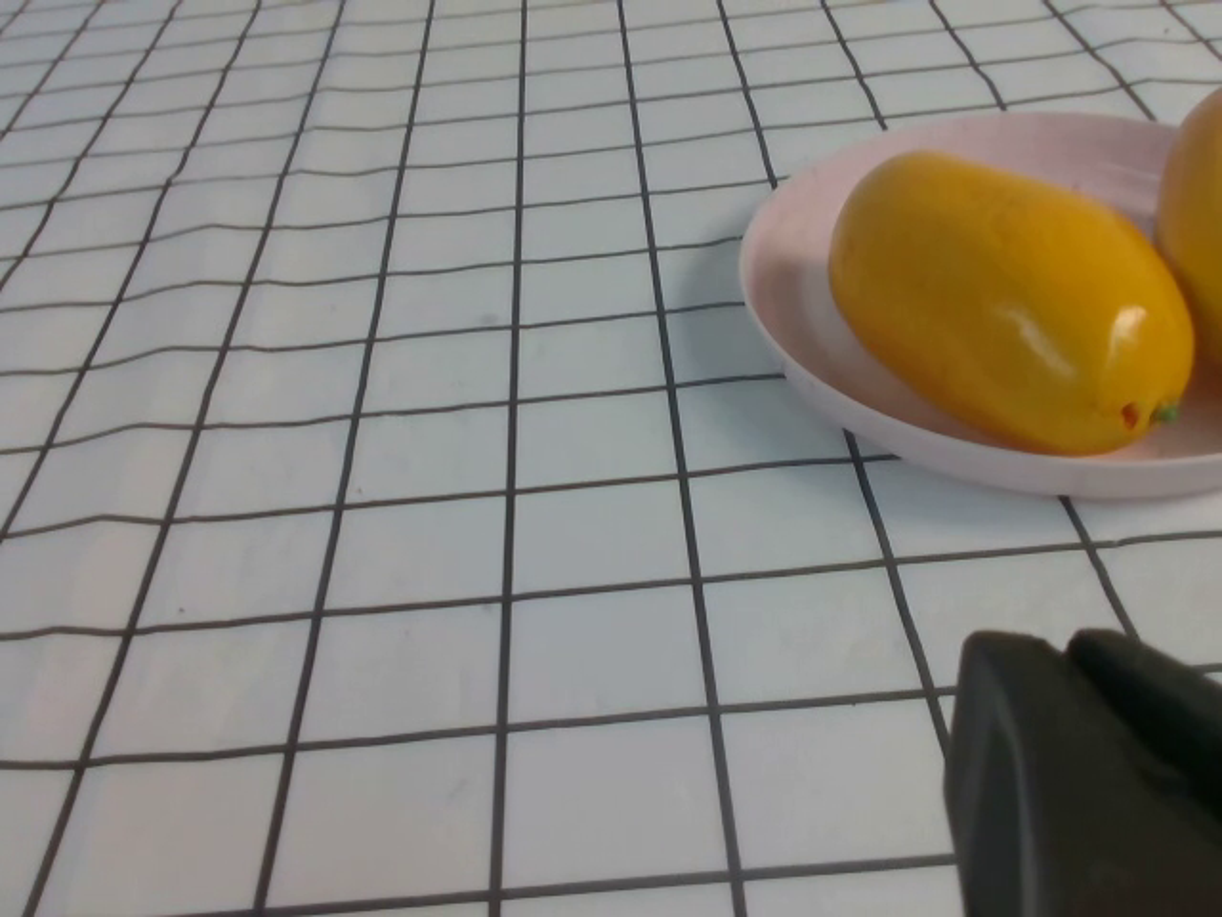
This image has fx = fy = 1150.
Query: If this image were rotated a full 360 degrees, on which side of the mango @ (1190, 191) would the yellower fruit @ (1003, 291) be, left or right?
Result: left
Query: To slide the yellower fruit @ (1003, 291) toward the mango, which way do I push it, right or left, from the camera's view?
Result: right
